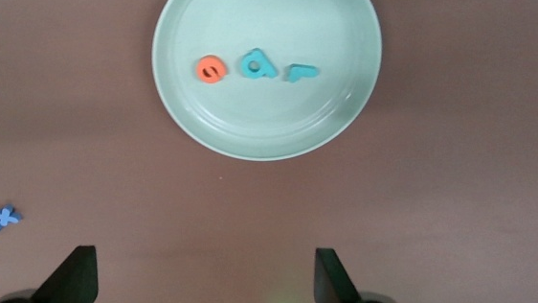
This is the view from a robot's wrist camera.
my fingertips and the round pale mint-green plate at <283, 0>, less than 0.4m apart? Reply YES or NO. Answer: YES
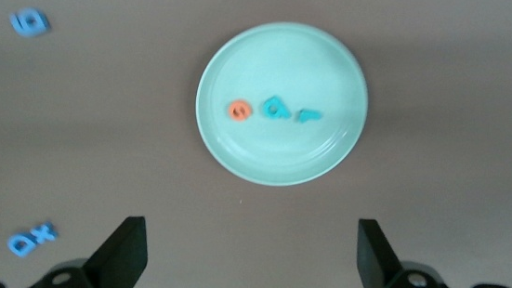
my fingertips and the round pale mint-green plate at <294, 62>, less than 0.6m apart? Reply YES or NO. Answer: YES
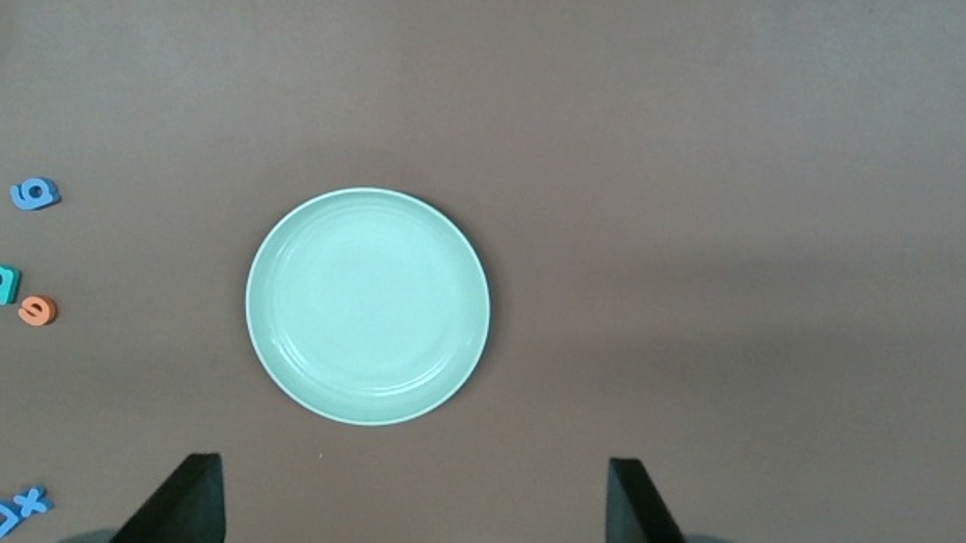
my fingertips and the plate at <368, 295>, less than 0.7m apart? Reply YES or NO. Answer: YES
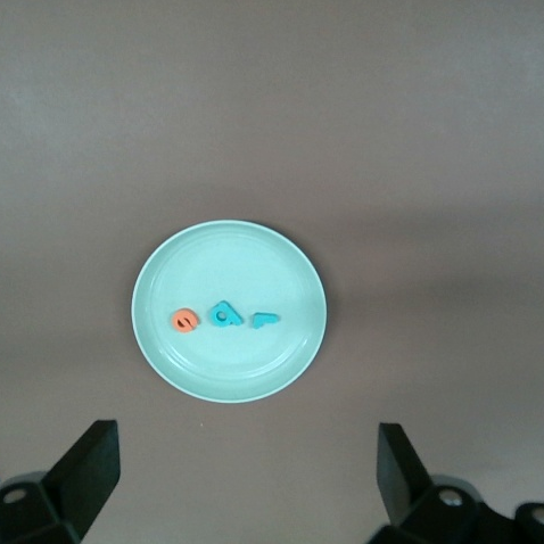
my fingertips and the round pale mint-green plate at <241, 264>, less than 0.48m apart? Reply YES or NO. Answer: YES
